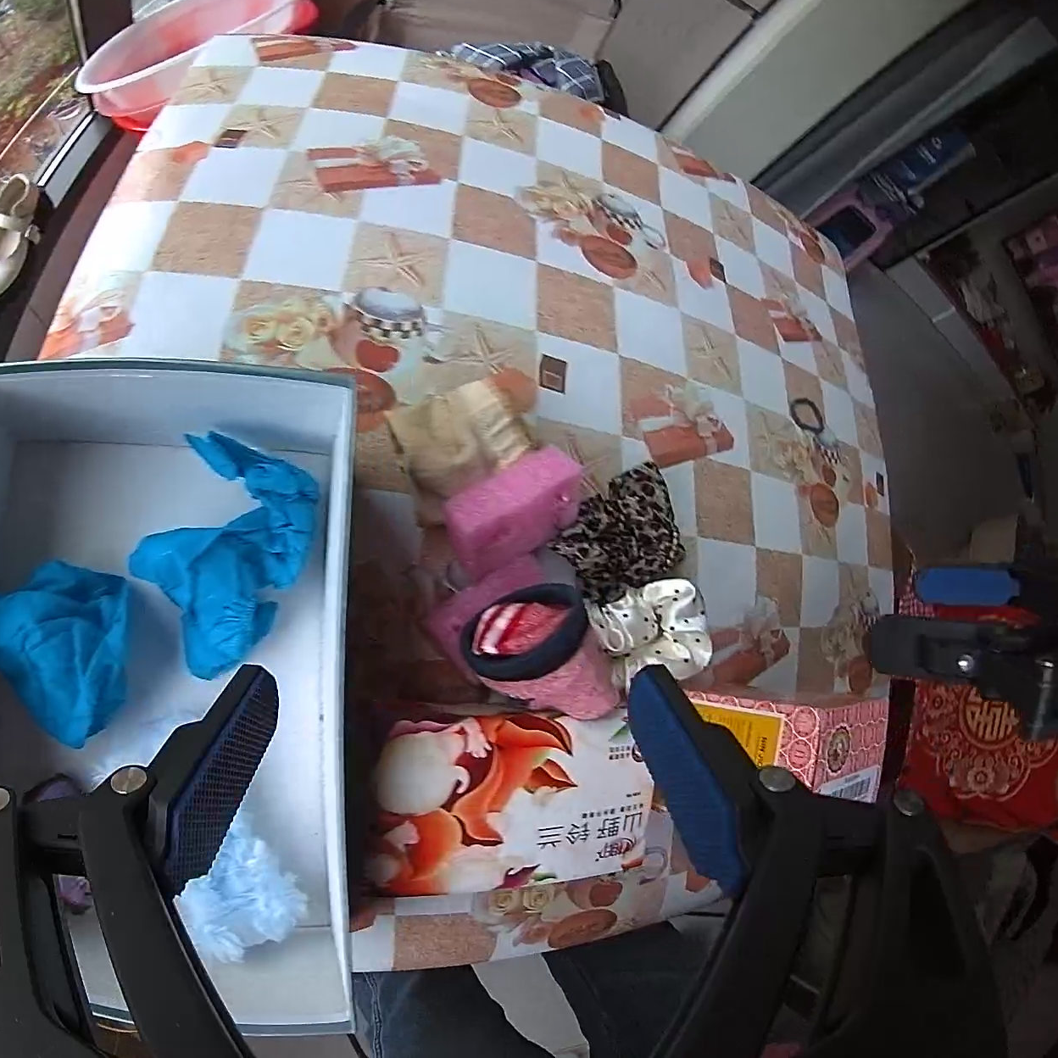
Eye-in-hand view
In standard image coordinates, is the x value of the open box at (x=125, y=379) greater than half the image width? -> No
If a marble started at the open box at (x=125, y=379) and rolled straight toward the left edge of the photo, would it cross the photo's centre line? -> No
